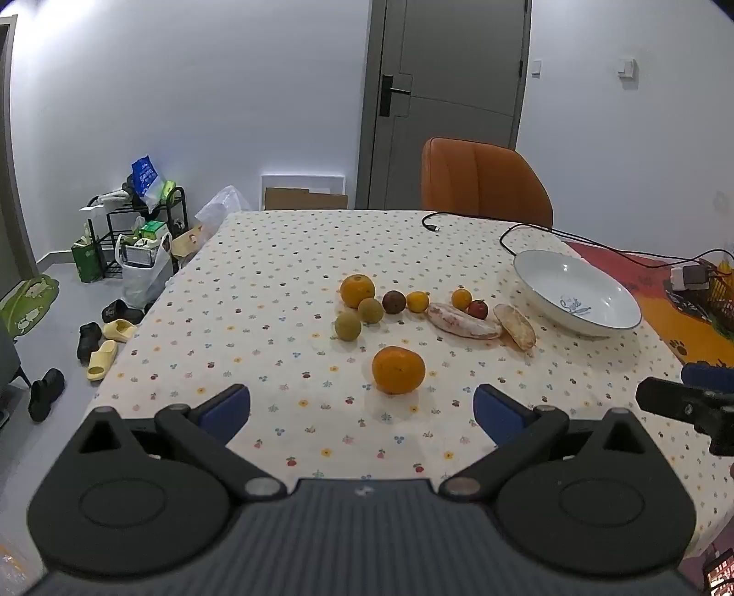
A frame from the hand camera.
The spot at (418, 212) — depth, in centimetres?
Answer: 69
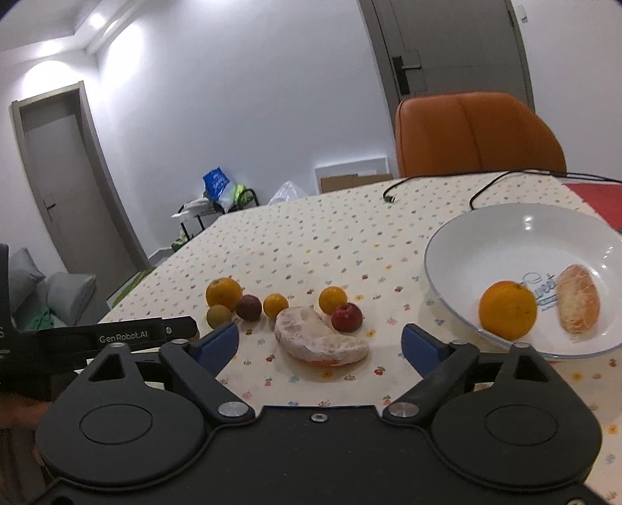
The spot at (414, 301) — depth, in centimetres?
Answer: 24
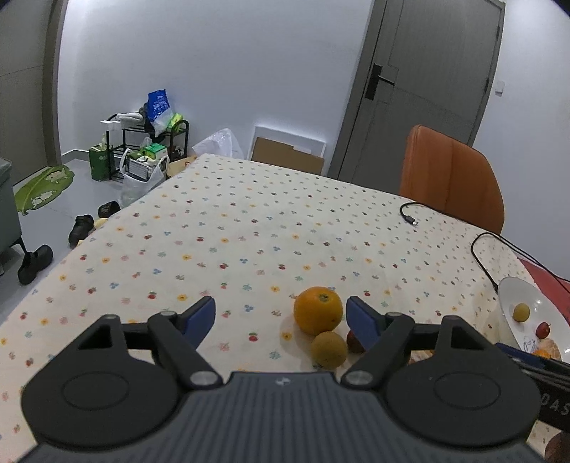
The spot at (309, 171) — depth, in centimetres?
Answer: 164
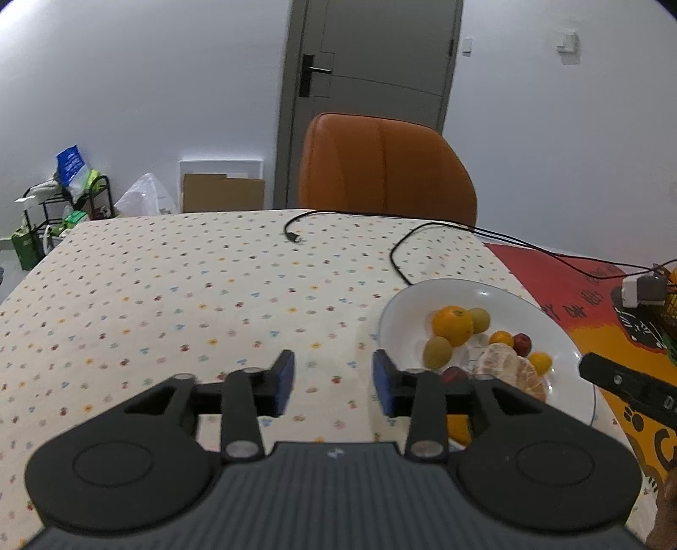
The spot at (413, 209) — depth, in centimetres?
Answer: 71
